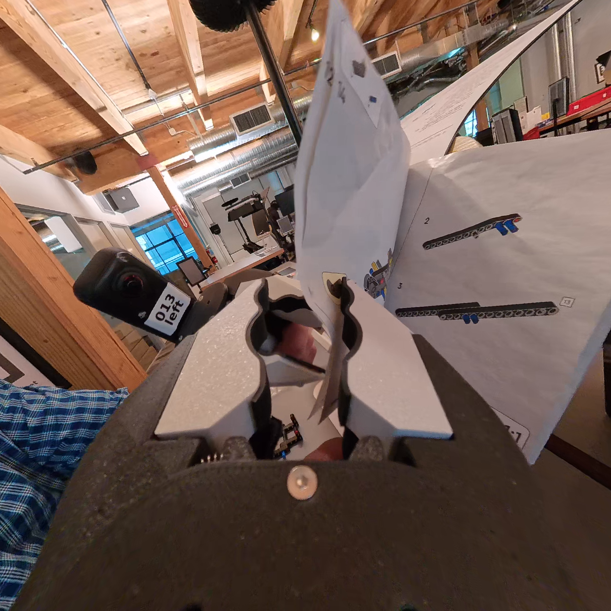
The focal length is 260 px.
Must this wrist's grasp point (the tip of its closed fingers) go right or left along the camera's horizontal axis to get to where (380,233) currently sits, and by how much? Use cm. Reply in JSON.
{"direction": "right", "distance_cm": 4.9}

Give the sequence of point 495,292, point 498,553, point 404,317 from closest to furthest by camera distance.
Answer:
point 498,553 < point 495,292 < point 404,317

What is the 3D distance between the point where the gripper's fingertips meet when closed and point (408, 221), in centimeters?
13.7

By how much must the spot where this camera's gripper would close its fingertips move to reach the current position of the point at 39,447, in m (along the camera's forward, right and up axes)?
(0.162, -0.326, -0.189)

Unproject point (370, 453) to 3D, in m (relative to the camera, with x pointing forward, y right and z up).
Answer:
(0.057, 0.015, -0.033)

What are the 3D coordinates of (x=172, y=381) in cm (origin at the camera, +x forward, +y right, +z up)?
(7.4, -3.8, -2.2)

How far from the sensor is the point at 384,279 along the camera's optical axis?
0.191 metres

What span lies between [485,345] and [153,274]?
0.240m

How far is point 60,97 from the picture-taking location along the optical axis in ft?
10.240

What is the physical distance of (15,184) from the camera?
2.975 meters

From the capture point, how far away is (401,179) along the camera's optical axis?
0.191m

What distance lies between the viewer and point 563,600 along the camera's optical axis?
4.0 cm

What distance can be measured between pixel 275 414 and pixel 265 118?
5.164 meters

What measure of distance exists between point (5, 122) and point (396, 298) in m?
5.235

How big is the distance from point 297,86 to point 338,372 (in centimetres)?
642.5

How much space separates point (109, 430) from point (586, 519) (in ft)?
1.169

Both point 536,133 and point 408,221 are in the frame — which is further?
point 536,133

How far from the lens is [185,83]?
386.1 cm

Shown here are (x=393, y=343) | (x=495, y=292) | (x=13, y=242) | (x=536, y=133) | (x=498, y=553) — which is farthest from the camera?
(x=536, y=133)

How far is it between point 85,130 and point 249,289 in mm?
5661

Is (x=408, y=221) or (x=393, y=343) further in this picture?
(x=408, y=221)

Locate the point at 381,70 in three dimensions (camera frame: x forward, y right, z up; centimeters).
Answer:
(466.9, 138.2, 427.5)

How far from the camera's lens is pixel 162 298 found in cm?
21.2

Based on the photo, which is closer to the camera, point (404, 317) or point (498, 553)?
point (498, 553)

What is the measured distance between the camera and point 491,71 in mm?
251

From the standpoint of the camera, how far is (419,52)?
487.5 centimetres

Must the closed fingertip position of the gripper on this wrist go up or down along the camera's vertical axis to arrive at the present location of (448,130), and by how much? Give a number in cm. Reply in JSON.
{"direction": "up", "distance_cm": 14.7}
